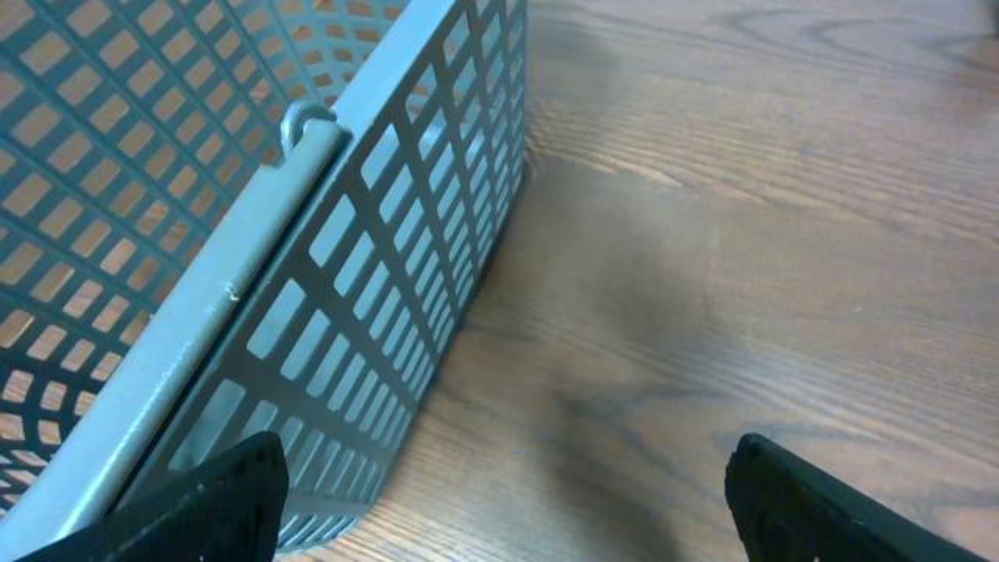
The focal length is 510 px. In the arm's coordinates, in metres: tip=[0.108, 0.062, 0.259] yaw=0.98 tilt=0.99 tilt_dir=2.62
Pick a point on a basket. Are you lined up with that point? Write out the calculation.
Basket: pixel (269, 283)
Going straight down, the gripper lands at: (544, 545)
Error right in the image: about -0.059 m
Error up in the image: about 0.045 m
Image right, in the arm's axes = (cos(yaw), sin(yaw)) = (cos(0.98), sin(0.98)) = (0.557, 0.830)
Image up, in the arm's axes = (-sin(yaw), cos(yaw)) = (-0.830, 0.557)
Move = error right * image right + error up * image up = -0.059 * (0.557, 0.830) + 0.045 * (-0.830, 0.557) = (-0.070, -0.024) m
Goal = tip + move = (0.108, 0.062) + (-0.070, -0.024) = (0.038, 0.038) m
Length of the move = sqrt((-0.070)^2 + (-0.024)^2) = 0.074 m
Lined up (within 0.02 m)? 0.074 >= 0.02, so no
